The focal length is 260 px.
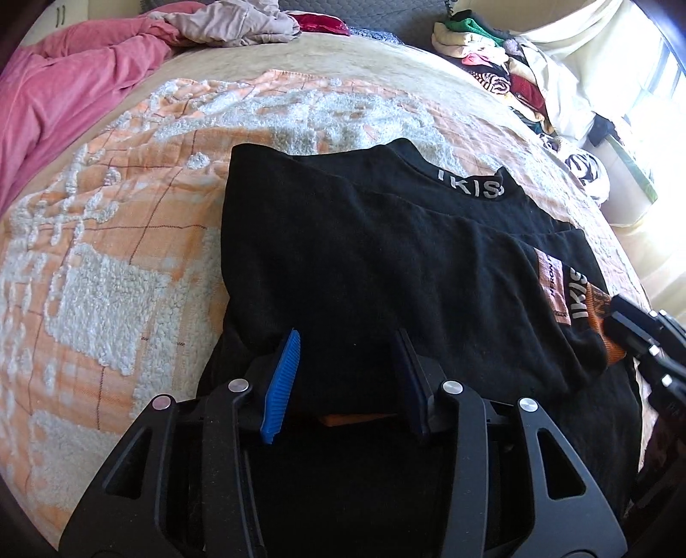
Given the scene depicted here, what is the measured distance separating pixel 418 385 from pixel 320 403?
0.043 m

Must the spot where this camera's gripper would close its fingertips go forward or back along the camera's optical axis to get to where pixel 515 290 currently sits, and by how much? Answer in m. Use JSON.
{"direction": "forward", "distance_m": 0.021}

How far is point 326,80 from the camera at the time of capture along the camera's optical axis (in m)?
0.355

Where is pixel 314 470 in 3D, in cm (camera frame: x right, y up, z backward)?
(-1.2, -8.3, -8.9)

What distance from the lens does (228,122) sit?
0.225 meters

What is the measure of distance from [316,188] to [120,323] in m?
0.143

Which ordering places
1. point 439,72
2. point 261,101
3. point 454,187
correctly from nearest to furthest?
1. point 454,187
2. point 261,101
3. point 439,72

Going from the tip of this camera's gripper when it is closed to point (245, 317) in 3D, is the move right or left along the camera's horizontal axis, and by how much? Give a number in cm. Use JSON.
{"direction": "left", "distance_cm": 4.3}

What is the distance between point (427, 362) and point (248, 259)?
93 millimetres

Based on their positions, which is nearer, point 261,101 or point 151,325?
point 151,325

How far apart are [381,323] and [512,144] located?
0.507 metres

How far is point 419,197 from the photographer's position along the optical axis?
19.4 centimetres

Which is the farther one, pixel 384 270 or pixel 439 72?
pixel 439 72

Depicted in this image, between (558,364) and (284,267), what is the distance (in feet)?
0.611

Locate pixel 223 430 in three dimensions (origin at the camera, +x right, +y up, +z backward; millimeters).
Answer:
(-31, -41, -55)

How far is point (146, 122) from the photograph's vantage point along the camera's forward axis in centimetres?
21.0

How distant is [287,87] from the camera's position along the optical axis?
12.22 inches

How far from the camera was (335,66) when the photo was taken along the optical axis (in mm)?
464

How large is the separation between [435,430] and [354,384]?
0.158 ft

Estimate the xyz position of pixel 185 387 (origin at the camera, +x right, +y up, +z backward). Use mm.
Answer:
(-77, -56, -105)

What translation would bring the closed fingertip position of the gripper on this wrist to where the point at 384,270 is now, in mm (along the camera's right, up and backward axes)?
(21, 37, -1)

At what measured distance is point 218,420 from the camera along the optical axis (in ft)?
0.193

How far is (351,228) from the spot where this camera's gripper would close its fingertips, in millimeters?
60

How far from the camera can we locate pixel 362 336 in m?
0.114

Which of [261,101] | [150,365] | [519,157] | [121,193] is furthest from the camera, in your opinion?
[519,157]

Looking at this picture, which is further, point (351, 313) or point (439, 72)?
point (439, 72)

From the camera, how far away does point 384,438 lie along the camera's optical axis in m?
0.102
